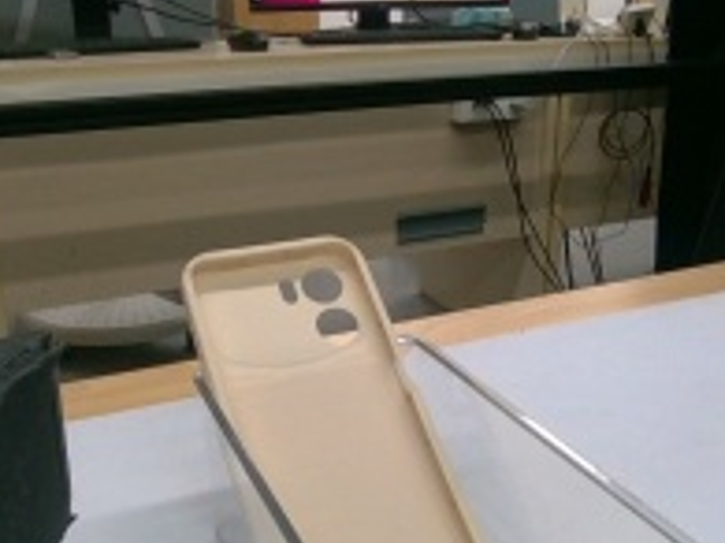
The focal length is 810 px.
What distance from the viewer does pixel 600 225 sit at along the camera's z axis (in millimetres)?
1926

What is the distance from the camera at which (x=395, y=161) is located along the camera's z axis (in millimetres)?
1650

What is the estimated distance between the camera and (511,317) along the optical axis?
0.626 m

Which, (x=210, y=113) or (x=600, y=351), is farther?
(x=210, y=113)

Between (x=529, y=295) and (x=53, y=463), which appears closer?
(x=53, y=463)

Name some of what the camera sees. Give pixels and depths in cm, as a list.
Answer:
- phone case (340, 444): 31.0 cm

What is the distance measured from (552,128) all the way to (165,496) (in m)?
1.552

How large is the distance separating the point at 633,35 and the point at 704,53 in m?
0.326

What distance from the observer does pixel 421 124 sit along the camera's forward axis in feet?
5.392

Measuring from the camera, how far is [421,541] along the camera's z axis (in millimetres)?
292

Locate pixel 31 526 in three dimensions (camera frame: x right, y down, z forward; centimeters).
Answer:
(-3.5, 2.7, 8.3)

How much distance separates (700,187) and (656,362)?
1.229 meters

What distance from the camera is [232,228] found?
1558 millimetres

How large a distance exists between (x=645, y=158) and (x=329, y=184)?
791 millimetres

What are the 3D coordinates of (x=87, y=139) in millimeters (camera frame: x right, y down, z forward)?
(-475, -227, 1391)

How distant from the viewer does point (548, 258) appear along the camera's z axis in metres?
1.880

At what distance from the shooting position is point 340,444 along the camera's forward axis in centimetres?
31.0
